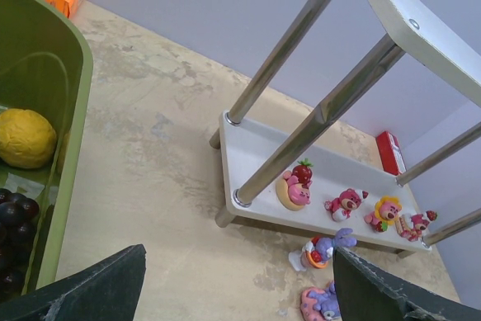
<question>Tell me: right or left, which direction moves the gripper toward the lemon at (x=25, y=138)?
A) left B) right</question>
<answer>A</answer>
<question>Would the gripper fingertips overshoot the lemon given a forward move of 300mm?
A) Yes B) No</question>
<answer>A</answer>
